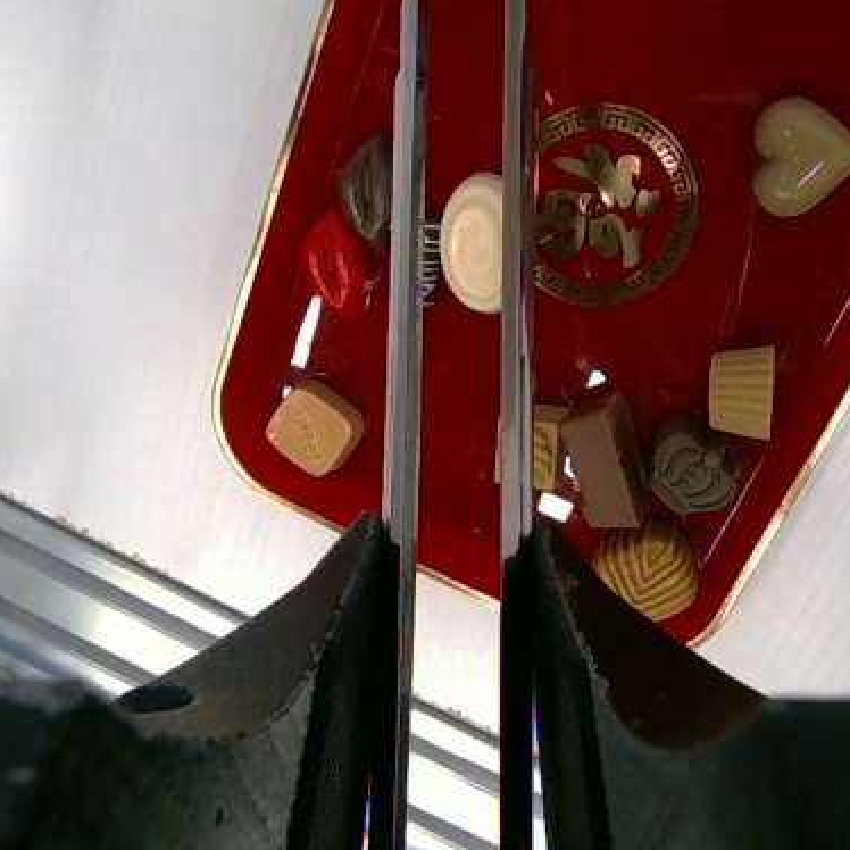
Query: Tapping the tan square on its left side as the camera sees it: will that move the tan square away from the whitish heart?
Result: No.
Query: Which image half, left or right, should the arm drop a lid in so it is on the other side from the whitish heart?
Result: Left.
Query: Using top-left origin pixel coordinates, which of the tan square or the whitish heart has the minimum vertical coordinate?
Result: The whitish heart.
Query: If you had to nudge the tan square into the gripper's reach, which direction, left or right, in the camera frame would you nudge it?
Result: Right.
Query: Treating the picture as a map oriented with north at the top, which is further south: the tan square or the whitish heart?
Result: The tan square.
